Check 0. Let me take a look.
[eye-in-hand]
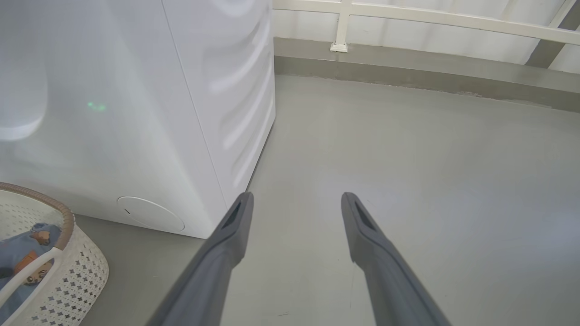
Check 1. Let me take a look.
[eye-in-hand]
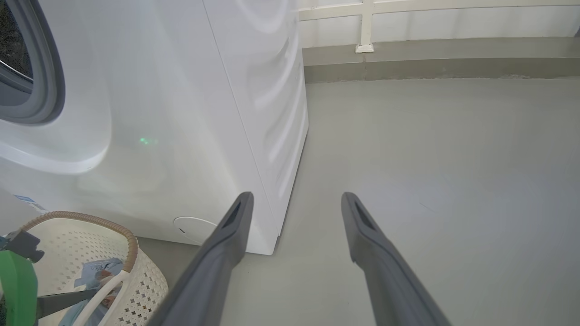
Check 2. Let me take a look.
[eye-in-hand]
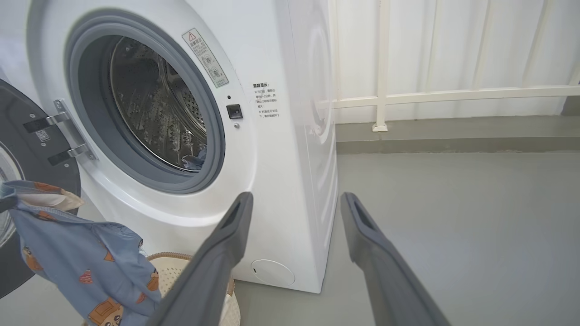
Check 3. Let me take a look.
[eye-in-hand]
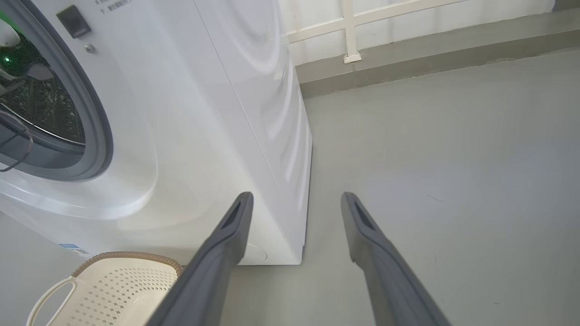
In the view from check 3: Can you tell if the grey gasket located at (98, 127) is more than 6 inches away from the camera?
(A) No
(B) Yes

(B) Yes

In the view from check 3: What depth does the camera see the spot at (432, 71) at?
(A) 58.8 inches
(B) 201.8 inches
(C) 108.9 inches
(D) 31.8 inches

(D) 31.8 inches

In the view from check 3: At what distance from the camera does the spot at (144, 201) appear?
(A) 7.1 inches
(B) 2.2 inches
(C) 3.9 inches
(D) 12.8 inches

(D) 12.8 inches

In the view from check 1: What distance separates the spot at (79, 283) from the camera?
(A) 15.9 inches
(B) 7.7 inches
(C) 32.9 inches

(A) 15.9 inches

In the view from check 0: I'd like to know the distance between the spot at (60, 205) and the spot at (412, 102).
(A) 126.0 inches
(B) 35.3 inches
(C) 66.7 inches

(B) 35.3 inches

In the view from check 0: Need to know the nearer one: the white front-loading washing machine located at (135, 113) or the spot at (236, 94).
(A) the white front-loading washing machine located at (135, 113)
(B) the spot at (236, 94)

(A) the white front-loading washing machine located at (135, 113)

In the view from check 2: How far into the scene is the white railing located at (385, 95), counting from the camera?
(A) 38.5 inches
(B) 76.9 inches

(A) 38.5 inches

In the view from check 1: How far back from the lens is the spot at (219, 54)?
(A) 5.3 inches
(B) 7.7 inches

(B) 7.7 inches

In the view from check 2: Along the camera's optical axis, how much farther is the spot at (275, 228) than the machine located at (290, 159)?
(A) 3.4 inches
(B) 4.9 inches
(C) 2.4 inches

(A) 3.4 inches

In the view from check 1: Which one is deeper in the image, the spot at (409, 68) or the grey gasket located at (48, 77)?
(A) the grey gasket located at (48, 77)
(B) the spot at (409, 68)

(B) the spot at (409, 68)

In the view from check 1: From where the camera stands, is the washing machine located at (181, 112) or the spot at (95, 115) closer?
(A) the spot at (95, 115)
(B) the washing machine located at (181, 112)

(B) the washing machine located at (181, 112)

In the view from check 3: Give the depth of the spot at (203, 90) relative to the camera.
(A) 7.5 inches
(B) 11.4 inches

(A) 7.5 inches

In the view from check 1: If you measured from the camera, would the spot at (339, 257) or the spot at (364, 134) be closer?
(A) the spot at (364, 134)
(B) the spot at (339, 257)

(B) the spot at (339, 257)

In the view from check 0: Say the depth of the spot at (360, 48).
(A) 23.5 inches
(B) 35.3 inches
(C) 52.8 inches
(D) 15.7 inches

(B) 35.3 inches

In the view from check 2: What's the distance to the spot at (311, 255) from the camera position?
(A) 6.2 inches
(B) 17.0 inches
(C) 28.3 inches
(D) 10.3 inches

(B) 17.0 inches

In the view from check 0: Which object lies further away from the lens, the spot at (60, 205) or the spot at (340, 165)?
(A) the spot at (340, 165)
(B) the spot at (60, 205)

(A) the spot at (340, 165)

